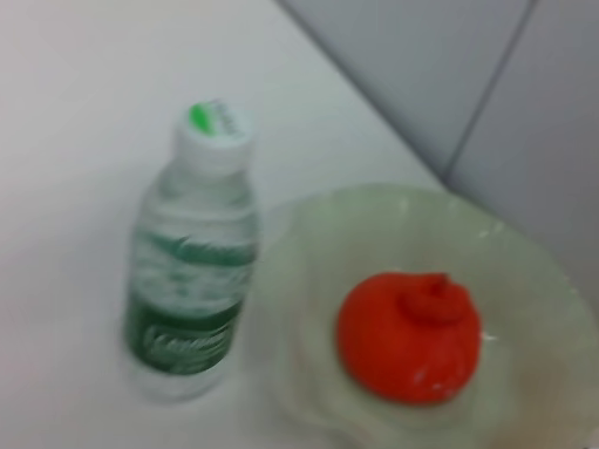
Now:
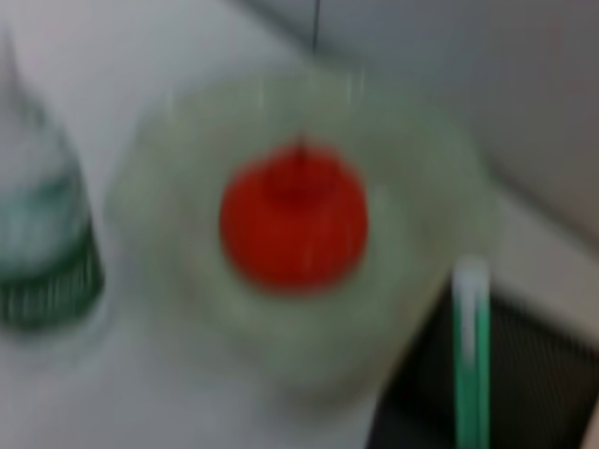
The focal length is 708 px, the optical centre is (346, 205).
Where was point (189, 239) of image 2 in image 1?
[307, 323]
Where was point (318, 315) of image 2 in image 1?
[408, 436]
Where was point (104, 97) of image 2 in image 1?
[258, 164]
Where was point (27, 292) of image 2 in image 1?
[175, 340]
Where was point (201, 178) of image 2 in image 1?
[332, 269]
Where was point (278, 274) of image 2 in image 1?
[385, 386]
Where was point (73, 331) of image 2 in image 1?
[192, 383]
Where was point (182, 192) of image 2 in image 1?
[313, 278]
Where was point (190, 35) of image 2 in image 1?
[344, 127]
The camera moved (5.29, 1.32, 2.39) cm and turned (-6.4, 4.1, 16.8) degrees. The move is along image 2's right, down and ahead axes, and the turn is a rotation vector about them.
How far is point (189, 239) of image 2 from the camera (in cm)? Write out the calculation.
Match in image 1: (307, 323)
Lens distortion: small
Corrected for the turn = (307, 323) rotated by (6.4, -4.1, -16.8) degrees = (282, 258)
Parallax in x = 282 - 189 = 93 px
Pixels from centre = 282 - 346 = -64 px
Depth = (focal length × move right - pixels from centre × move ahead) / parallax = (708 × 5.29 - (-64) × 2.39) / 93 = (3745.32 - (-152.96)) / 93 = 3898.28 / 93 = 41.9 cm
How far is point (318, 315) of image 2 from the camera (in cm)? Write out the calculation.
Match in image 1: (408, 436)
Lens distortion: small
Corrected for the turn = (408, 436) rotated by (6.4, -4.1, -16.8) degrees = (407, 332)
Parallax in x = 407 - 318 = 89 px
Pixels from centre = 407 - 346 = 61 px
Depth = (focal length × move right - pixels from centre × move ahead) / parallax = (708 × 5.29 - 61 × 2.39) / 89 = (3745.32 - 145.79) / 89 = 3599.53 / 89 = 40.4 cm
